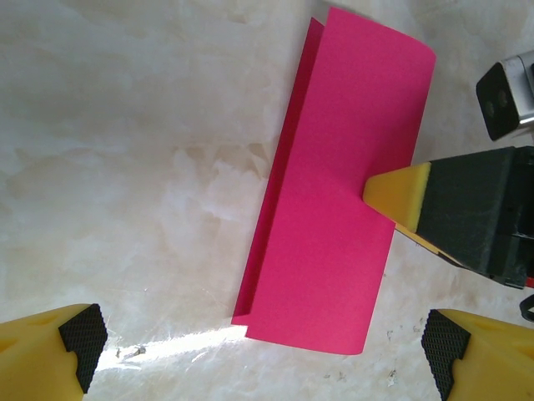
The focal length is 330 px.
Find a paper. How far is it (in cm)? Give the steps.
Location: (318, 256)
Endpoints: (294, 346), (379, 24)
Apparent size = sqrt((379 - 294)^2 + (346 - 24)^2) = 333 px
True size: about 20.3 cm
Depth = focal length * true size / apparent size = 330 * 20.3 / 333 = 20.1 cm
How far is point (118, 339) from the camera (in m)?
0.154
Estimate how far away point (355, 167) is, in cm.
19.9
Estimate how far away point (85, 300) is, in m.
0.146
